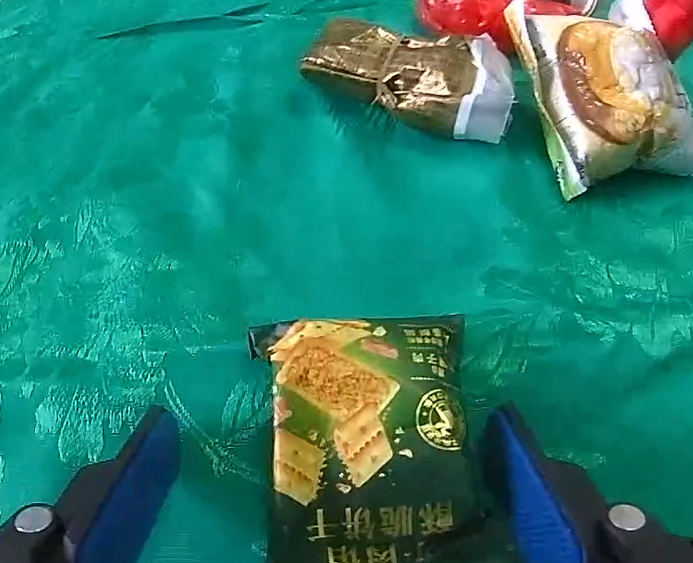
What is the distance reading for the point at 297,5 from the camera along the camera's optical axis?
27.0 cm

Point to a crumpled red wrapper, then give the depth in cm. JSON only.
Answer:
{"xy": [455, 1], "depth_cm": 22.6}

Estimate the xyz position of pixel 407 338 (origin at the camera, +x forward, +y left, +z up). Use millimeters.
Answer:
(114, -14, -13)

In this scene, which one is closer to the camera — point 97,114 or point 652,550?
point 652,550

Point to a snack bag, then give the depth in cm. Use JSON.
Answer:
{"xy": [620, 98], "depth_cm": 16.0}

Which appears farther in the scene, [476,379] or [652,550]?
[476,379]

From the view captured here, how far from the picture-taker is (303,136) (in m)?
0.189

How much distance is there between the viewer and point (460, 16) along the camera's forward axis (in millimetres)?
228

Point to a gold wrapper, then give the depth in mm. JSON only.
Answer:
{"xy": [400, 75], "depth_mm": 186}

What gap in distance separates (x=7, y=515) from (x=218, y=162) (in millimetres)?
137

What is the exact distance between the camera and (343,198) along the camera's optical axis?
168mm

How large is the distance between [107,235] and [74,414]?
0.064 m

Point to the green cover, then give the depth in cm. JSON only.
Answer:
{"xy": [83, 200], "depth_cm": 16.6}

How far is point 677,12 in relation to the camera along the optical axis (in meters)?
0.156

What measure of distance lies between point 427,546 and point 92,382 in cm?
9.4

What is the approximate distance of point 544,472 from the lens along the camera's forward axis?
0.085 meters

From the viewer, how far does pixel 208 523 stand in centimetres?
10.2

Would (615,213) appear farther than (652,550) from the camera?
Yes

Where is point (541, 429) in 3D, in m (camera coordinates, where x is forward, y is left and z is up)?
(0.117, -0.049, -0.037)

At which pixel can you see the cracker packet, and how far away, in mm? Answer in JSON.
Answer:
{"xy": [377, 482], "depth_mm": 95}

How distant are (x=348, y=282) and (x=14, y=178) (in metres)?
0.146

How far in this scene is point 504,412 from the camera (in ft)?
0.350
